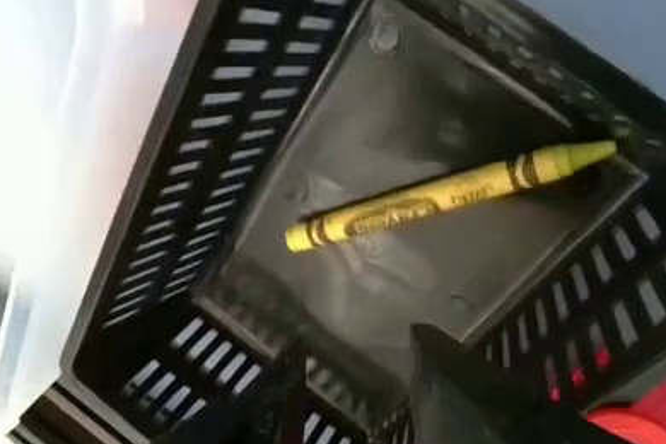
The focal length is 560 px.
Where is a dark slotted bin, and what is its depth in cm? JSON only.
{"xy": [368, 79], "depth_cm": 15.2}
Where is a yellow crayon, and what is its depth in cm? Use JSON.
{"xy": [497, 180], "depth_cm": 14.1}
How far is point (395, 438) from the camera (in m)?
0.182
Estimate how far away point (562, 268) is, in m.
0.147
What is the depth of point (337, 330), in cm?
18.9
